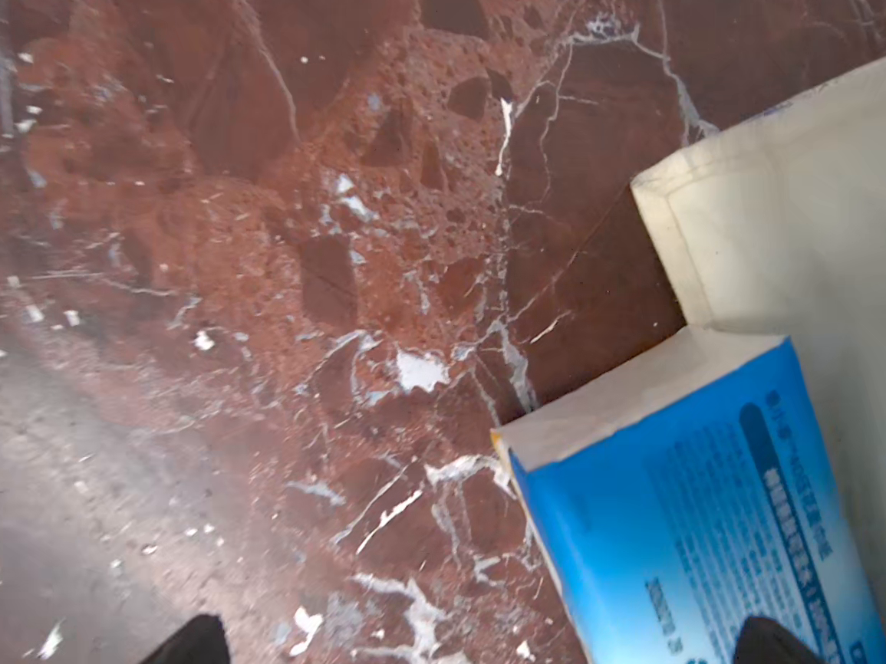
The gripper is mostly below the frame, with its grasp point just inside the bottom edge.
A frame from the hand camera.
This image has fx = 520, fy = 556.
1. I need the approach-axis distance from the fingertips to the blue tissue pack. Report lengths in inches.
2.0 inches
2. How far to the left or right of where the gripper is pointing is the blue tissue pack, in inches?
right: 2.2 inches
